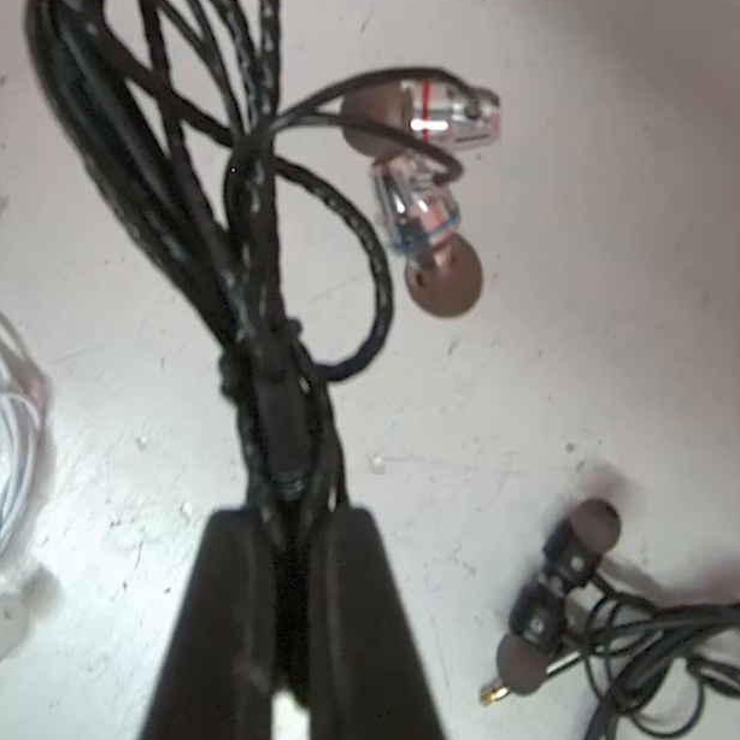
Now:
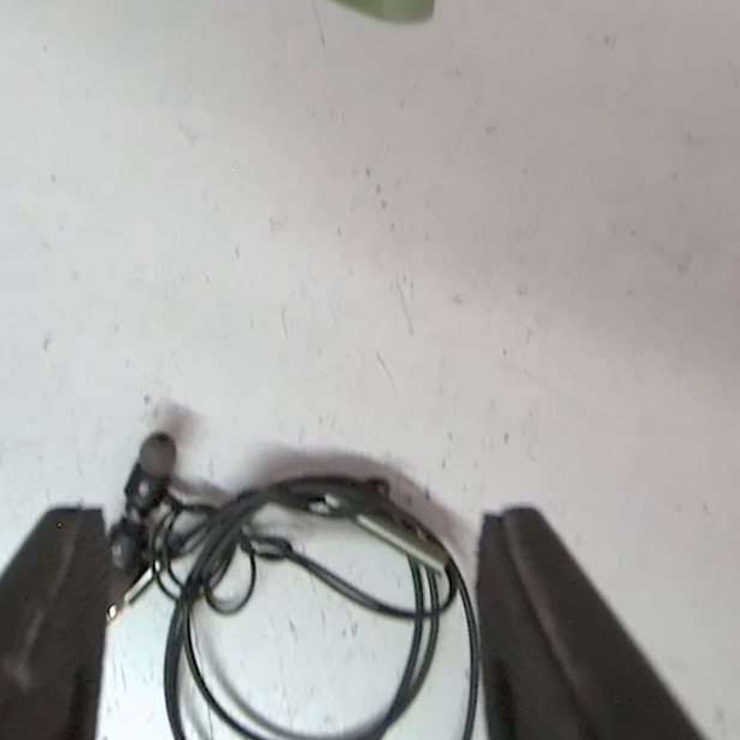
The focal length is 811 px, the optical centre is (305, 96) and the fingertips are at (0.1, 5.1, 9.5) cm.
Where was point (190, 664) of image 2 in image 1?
out of view
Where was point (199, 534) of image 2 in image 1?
[635, 633]
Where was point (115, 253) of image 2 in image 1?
[547, 264]
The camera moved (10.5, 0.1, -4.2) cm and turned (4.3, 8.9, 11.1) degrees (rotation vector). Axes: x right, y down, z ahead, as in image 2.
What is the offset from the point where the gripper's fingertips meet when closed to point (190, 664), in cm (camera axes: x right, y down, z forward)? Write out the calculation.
Same point in image 1: out of view, so can't triangulate
Depth ≈ 23.5 cm
Right of the camera ≈ -3.3 cm
Down from the camera ≈ 15.4 cm
From the fingertips = (right, down, depth) - fingertips = (-3.3, 15.4, 23.5) - (0.1, 5.1, 9.5) = (-3.4, 10.3, 14.0) cm
Is that point where the fingertips would close? no
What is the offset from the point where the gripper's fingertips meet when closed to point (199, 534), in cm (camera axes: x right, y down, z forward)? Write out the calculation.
Same point in image 1: (635, 633)
Lens distortion: small
Corrected for the turn = (635, 633) rotated by (-4.3, -8.9, -11.1) degrees = (609, 626)
Disparity in x = 609 - 199 = 410 px
Pixels from centre = 609 - 305 = 304 px
Depth = (focal length · move right - pixels from centre · move ahead) / disparity = (811 · 10.5 - 304 · (-4.2)) / 410 = (8515.5 - (-1276.8)) / 410 = 9792.3 / 410 = 23.9 cm
Right of the camera ≈ -3.1 cm
Down from the camera ≈ 12.0 cm
From the fingertips = (right, down, depth) - fingertips = (-3.1, 12.0, 23.9) - (0.1, 5.1, 9.5) = (-3.2, 6.9, 14.4) cm
Is that point where the fingertips would close? no
